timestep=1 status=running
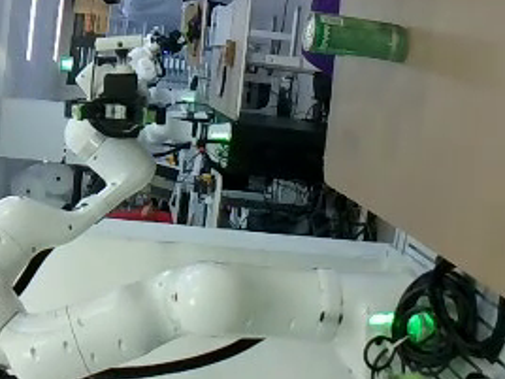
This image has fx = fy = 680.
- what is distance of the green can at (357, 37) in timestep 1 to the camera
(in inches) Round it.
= 33
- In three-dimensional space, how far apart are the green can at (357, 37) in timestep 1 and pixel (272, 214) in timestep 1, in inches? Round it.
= 124
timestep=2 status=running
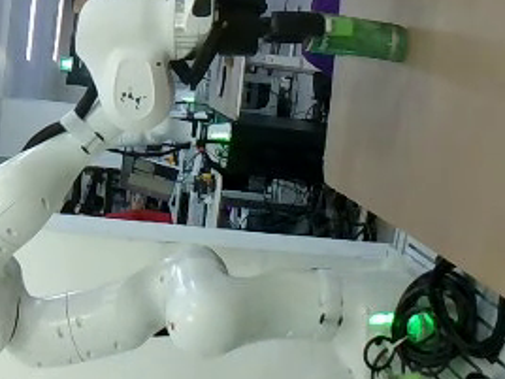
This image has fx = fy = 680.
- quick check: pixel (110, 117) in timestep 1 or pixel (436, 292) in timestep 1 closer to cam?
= pixel (436, 292) in timestep 1
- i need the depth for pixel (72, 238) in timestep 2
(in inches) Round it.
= 75
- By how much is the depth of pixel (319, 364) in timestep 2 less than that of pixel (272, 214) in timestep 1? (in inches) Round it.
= 75
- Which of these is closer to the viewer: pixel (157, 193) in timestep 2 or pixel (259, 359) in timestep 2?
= pixel (259, 359) in timestep 2
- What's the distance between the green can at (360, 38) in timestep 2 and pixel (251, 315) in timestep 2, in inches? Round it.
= 16
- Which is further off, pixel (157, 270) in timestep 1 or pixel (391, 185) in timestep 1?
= pixel (157, 270) in timestep 1
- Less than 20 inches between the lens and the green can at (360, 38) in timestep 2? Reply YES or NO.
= NO
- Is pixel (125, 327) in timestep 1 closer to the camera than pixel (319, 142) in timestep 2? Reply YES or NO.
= YES
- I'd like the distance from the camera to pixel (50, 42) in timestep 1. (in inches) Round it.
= 254
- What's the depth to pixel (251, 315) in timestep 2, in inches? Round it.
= 38
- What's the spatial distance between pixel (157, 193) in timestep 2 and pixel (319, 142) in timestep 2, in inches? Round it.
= 45
